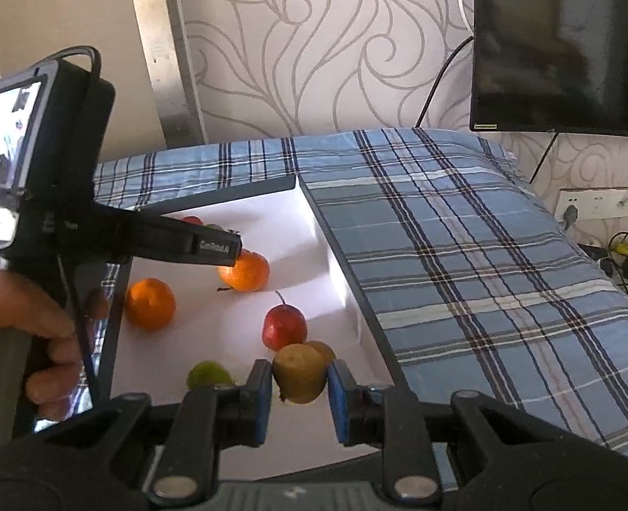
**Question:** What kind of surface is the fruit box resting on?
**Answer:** A blue plaid cloth

**Question:** closest to cam between the dull brown egg-shaped fruit at 301,381 and the spot at 179,315?
**Answer:** The dull brown egg-shaped fruit at 301,381.

**Question:** What's farther from the viewpoint: the spot at 69,162 or the spot at 492,270?
**Answer:** The spot at 492,270.

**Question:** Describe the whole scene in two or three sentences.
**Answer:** A black gripper reaches toward a shallow white-lined box holding small fruits in orange, red, green and brown. The box rests on a blue plaid cloth, and a hand on the left holds a black device with a small screen. Behind are a wall with a swirling pattern, part of a dark screen and a power outlet.

**Question:** hey which is further back, the spot at 124,294 or the spot at 437,258
**Answer:** The spot at 437,258.

**Question:** What's the extra depth of the spot at 207,132 beyond the spot at 248,300?
**Answer:** 362 millimetres.

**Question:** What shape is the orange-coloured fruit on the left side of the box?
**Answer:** It is round, like a ball.

